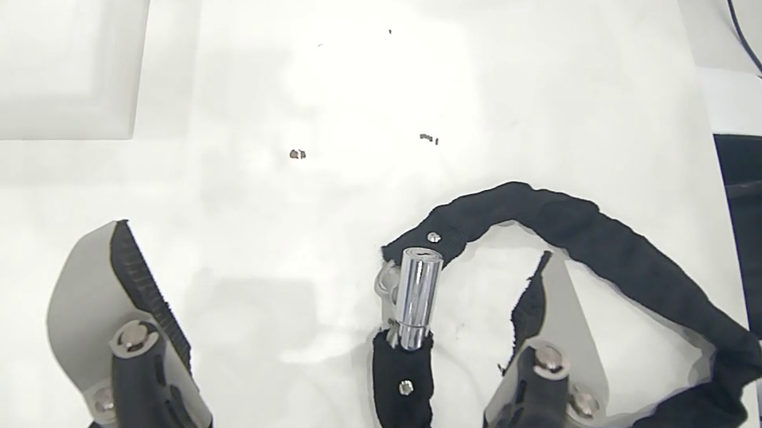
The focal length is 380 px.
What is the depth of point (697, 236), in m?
0.237
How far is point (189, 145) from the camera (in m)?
0.221
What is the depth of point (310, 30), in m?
0.242
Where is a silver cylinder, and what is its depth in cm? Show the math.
Location: (420, 264)
Opposite edges: (404, 348), (424, 248)
Apparent size = √((424 - 404)² + (348 - 248)²) = 102 px
Actual size ≈ 4.9 cm
Depth = focal length · actual size / apparent size = 380 · 4.9 / 102 = 18.3 cm
